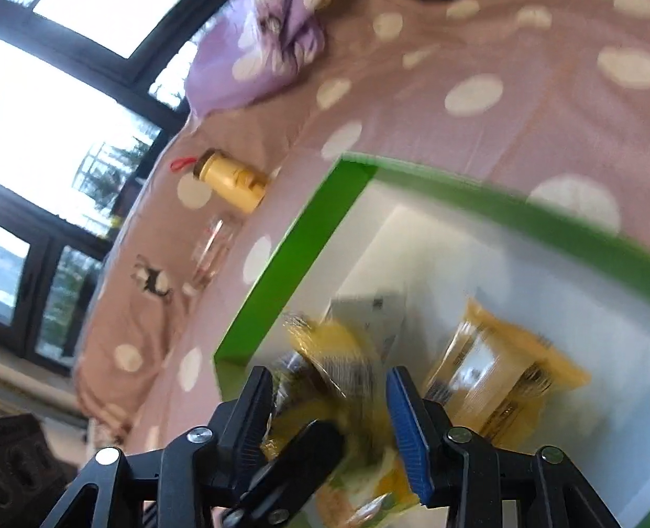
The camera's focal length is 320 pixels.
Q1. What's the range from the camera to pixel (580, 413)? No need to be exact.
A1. around 0.11 m

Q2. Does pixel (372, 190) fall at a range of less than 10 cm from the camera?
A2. no

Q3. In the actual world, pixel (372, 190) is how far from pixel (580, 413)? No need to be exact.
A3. around 0.22 m

